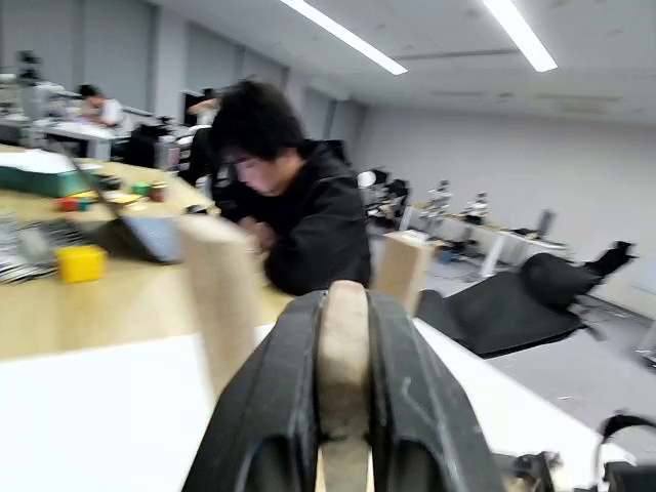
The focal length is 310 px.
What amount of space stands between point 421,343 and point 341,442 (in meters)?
0.029

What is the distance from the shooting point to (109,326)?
0.429 meters

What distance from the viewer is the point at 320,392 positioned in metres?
0.067

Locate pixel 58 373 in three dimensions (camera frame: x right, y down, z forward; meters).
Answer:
(-0.292, 0.110, 0.324)

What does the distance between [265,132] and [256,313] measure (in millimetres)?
647

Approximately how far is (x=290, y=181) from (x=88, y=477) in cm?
66.7

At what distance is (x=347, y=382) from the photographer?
0.066 metres

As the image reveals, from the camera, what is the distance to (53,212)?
0.725 m

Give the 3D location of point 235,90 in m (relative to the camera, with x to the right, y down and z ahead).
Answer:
(-0.223, -0.392, 0.684)

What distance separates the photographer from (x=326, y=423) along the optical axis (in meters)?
0.069

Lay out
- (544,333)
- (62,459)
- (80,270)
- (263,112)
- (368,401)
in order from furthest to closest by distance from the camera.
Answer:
(544,333) > (263,112) > (80,270) > (62,459) > (368,401)

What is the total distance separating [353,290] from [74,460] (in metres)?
0.313

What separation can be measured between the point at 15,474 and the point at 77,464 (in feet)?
0.134

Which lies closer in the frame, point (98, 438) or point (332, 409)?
point (332, 409)

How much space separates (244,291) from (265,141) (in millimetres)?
646

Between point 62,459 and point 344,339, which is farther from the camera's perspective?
point 62,459

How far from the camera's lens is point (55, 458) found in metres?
0.249

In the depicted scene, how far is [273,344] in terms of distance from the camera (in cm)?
6.8

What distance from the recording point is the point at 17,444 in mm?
250

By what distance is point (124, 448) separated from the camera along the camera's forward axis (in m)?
0.274

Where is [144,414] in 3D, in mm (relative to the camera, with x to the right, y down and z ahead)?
(-192, 145, 310)

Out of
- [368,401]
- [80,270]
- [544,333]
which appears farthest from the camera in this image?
[544,333]

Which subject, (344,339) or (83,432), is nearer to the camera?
(344,339)
